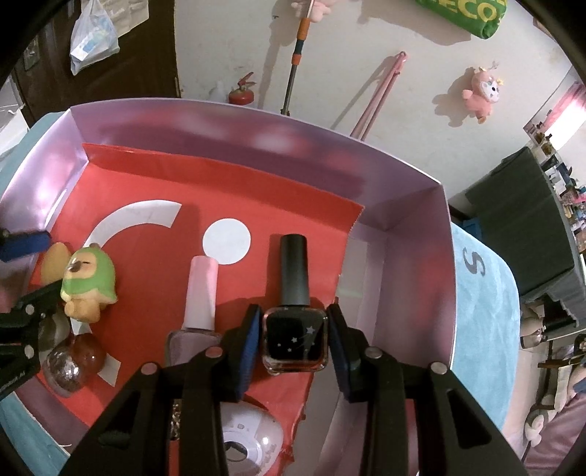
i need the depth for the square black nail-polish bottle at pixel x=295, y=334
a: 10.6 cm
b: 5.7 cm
a
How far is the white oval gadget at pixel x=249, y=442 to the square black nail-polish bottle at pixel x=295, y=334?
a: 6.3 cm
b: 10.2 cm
a
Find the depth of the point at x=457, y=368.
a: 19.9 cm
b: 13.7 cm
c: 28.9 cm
b
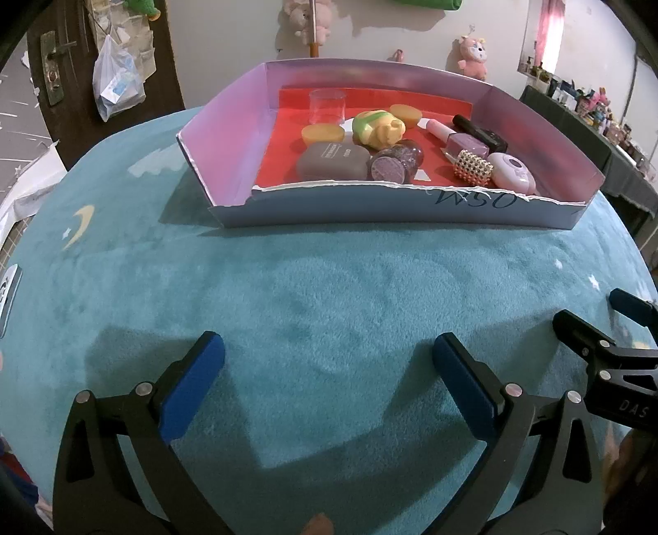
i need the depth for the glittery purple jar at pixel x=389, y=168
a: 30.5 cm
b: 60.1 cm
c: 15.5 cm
c
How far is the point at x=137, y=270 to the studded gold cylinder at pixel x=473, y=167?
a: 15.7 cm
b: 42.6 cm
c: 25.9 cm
c
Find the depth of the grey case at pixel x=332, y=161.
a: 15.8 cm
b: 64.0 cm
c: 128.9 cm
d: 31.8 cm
a
